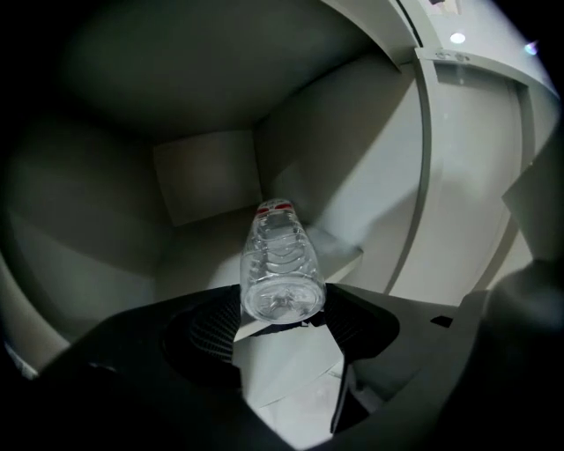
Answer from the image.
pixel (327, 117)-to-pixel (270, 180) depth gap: 0.189 metres.
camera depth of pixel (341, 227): 0.181 metres.
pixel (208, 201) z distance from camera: 0.357 metres.
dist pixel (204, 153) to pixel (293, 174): 0.261 metres.
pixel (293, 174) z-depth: 0.243 metres.
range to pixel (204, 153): 0.306 metres.
